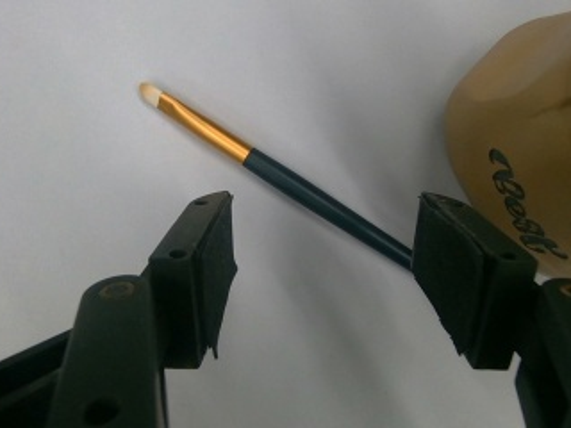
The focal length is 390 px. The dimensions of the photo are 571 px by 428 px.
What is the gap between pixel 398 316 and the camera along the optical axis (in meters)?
0.139

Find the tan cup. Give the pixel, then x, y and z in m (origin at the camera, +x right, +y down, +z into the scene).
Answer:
(568,152), at (0.060, -0.013, 0.081)

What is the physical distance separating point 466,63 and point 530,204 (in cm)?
6.5

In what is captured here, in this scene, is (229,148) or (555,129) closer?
(555,129)

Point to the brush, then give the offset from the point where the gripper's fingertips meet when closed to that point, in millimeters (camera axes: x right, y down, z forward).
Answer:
(273, 175), offset (-15, -19, 18)

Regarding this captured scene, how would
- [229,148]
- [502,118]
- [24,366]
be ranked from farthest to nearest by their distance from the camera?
[229,148]
[502,118]
[24,366]

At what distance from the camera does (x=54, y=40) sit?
135 millimetres

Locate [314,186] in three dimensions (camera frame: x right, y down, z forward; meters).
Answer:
(0.010, -0.009, 0.133)

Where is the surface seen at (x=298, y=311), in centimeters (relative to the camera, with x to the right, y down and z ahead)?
(0.5, 3.5, 13.8)

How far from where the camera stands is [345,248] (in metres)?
0.138

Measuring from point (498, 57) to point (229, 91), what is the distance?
8.6cm

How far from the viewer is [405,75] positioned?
0.137 m

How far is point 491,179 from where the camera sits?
0.356ft

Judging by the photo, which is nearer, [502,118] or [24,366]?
[24,366]

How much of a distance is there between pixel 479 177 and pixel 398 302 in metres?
0.052

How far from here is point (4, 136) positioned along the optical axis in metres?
0.135

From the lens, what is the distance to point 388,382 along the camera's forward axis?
13.9 centimetres

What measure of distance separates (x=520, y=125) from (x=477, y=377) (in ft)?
0.310

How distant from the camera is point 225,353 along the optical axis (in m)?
0.138
